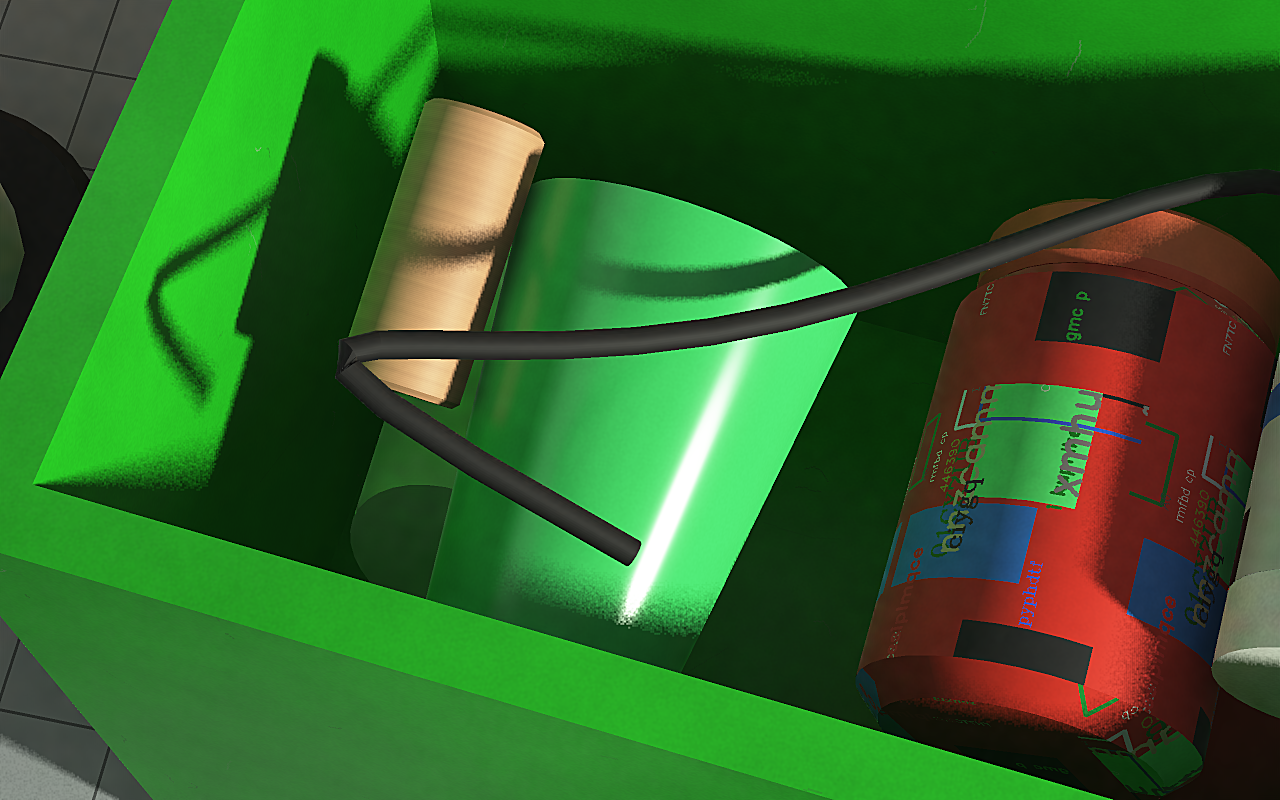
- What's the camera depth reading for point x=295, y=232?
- 0.489 m
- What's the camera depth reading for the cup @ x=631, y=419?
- 0.430 m
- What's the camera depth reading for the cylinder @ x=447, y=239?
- 0.443 m
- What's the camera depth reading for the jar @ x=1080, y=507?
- 0.427 m
